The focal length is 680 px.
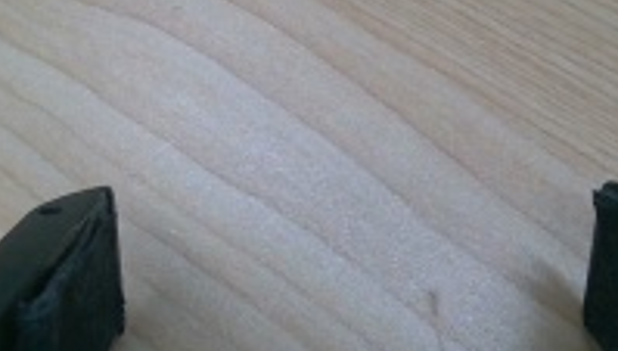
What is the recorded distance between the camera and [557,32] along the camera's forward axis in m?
0.134

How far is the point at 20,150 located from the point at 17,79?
0.64 inches

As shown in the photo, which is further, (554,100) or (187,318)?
(554,100)

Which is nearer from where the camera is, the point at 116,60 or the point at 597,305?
the point at 597,305

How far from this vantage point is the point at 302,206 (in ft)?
0.373

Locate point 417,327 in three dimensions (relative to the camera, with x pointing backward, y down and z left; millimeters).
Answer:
(-104, 23, -17)

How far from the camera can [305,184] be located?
0.116 meters

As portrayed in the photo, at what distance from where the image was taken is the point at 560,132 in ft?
0.402

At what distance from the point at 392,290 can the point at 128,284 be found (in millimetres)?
42

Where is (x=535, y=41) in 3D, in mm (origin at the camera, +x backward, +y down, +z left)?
(-133, -26, -44)

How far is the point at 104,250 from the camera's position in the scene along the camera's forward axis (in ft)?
0.259

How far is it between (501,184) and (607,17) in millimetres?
47

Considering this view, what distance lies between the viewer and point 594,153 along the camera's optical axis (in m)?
0.120

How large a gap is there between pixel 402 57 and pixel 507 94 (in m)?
0.021

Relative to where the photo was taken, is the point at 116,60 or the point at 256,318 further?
the point at 116,60

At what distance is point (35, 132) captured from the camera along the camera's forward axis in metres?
0.120

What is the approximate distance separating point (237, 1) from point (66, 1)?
0.113 feet

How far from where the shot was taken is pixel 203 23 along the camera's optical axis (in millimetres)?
134

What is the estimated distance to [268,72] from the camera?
127 millimetres

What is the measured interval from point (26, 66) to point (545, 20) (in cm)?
10.2

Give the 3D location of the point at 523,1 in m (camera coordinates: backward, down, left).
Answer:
(-0.138, -0.035, -0.044)
